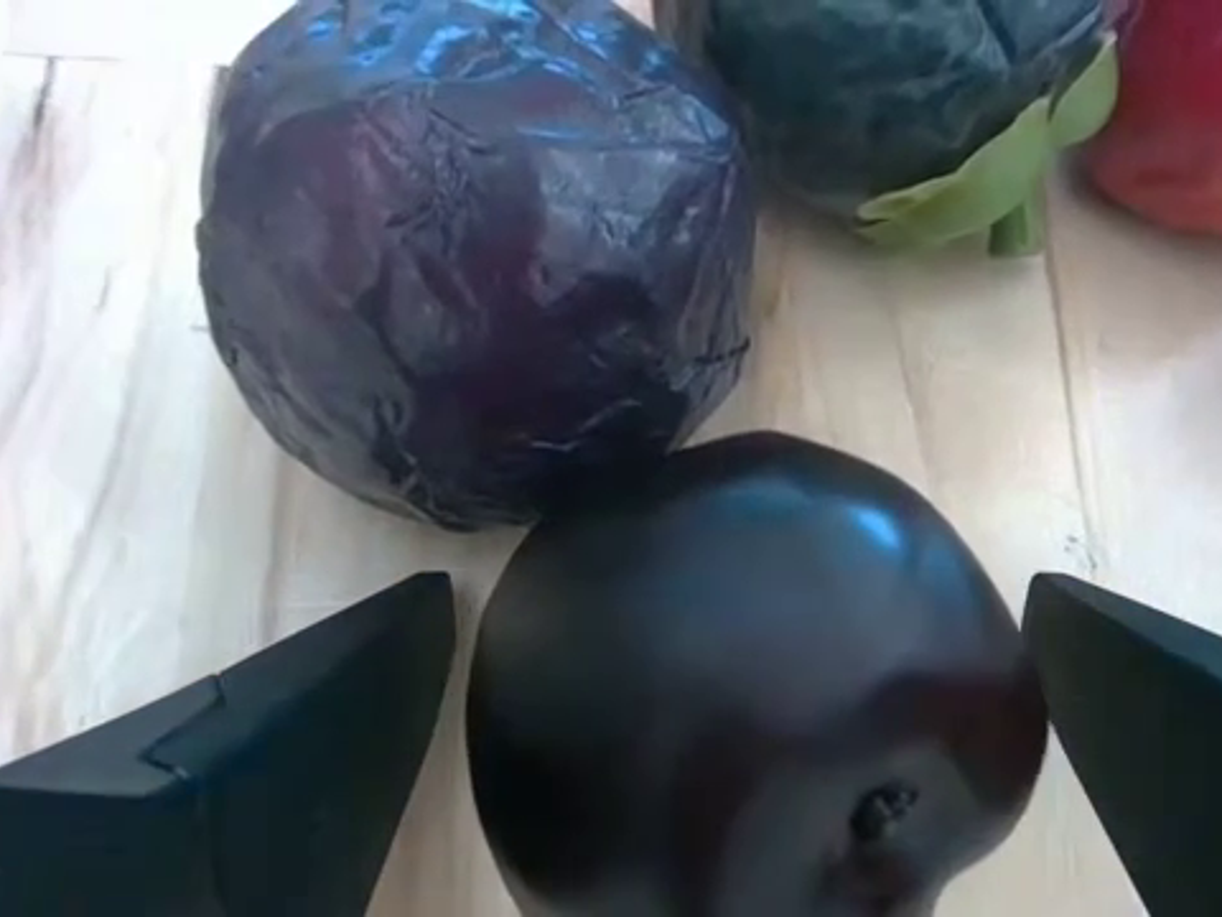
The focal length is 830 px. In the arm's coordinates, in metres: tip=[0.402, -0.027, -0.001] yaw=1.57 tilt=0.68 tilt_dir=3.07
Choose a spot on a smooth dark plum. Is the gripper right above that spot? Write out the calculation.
Smooth dark plum: pixel (752, 673)
Where the gripper would land: (756, 610)
Offset right in the picture ≈ -0.006 m
Offset up in the picture ≈ -0.011 m
Picture right, in the arm's axes = (cos(yaw), sin(yaw)) = (cos(1.57), sin(1.57)) = (0.001, 1.000)
Picture up, in the arm's axes = (-sin(yaw), cos(yaw)) = (-1.000, 0.001)
Move = offset right × picture right + offset up × picture up = -0.006 × (0.001, 1.000) + (-0.011) × (-1.000, 0.001) = (0.011, -0.006) m
Goal = tip + move = (0.402, -0.027) + (0.011, -0.006) = (0.413, -0.033) m
Distance to move = √(0.011² + (-0.006)²) = 0.013 m
Lined up (within 0.02 m)? 0.013 < 0.02, so yes
